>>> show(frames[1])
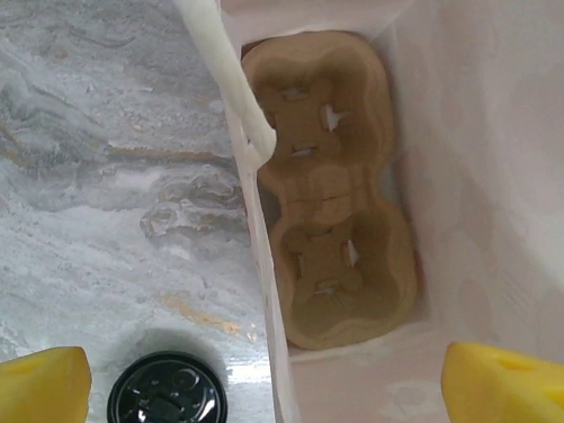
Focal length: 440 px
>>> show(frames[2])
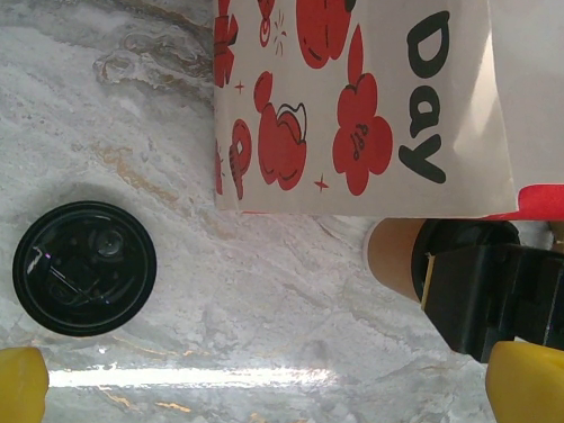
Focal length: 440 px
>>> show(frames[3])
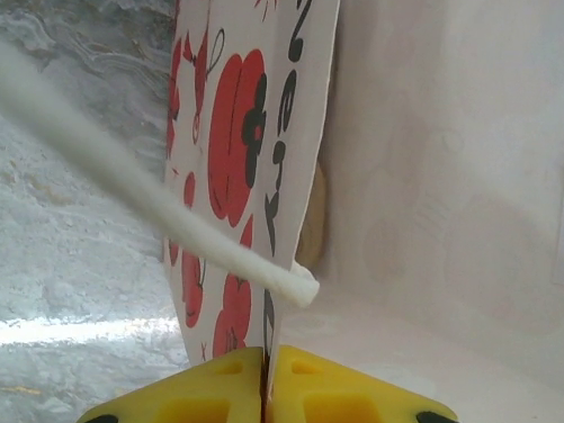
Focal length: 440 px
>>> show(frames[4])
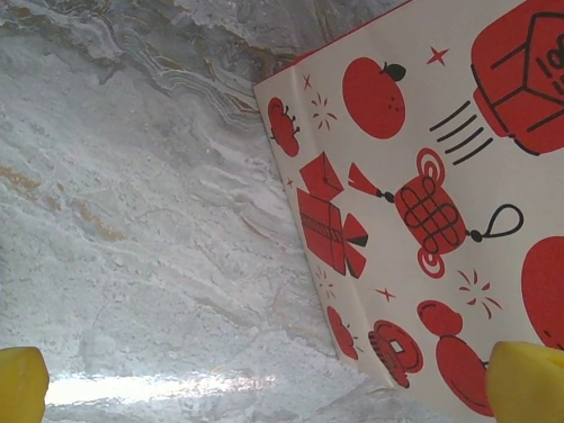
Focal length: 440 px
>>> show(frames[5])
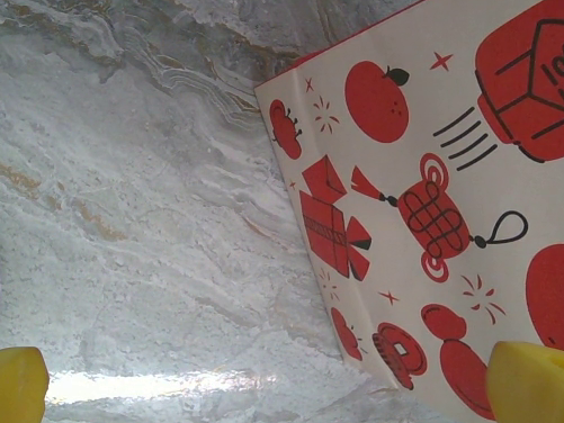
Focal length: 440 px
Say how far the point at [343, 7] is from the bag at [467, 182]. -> 0.203 meters
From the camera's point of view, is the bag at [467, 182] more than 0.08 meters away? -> Yes
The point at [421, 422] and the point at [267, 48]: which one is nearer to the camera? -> The point at [267, 48]
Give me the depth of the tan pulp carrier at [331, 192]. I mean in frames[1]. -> 0.302 meters
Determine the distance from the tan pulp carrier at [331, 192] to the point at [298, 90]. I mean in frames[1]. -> 0.085 meters
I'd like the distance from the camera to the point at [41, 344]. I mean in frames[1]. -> 0.337 meters
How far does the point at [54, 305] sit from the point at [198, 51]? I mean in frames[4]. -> 0.172 meters
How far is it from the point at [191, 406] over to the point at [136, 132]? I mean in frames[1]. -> 0.220 meters
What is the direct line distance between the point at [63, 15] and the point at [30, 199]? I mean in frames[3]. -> 0.125 meters
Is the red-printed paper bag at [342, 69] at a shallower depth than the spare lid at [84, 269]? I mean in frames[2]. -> Yes
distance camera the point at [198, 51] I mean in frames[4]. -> 0.271 meters
